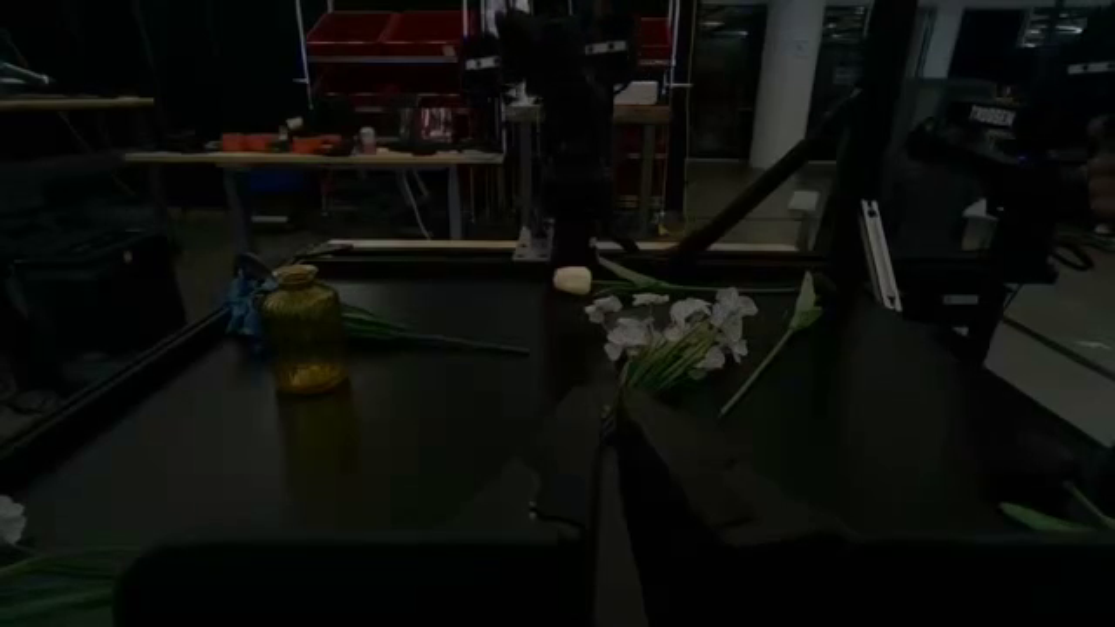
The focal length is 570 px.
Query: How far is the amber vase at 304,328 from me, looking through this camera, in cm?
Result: Approx. 44.3 centimeters
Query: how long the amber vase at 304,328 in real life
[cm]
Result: Approx. 10.4 centimeters
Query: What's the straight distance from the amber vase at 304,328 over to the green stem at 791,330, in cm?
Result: Approx. 45.2 centimeters
